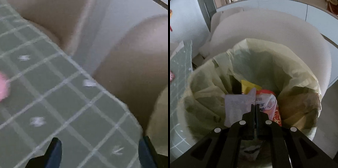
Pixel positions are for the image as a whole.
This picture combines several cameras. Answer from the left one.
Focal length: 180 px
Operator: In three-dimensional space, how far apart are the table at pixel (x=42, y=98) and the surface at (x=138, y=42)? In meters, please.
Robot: I get 0.202 m.
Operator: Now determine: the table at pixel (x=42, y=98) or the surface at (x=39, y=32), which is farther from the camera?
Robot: The more distant is the surface at (x=39, y=32).
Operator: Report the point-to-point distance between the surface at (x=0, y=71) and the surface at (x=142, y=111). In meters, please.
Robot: I get 0.277 m.
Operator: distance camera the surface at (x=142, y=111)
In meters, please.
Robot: About 0.360 m.
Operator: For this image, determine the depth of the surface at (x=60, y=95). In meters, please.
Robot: Depth: 0.248 m.
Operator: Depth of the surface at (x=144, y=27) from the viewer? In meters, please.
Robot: About 0.318 m from the camera.
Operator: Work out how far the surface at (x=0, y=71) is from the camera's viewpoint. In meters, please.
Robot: Depth: 0.241 m.
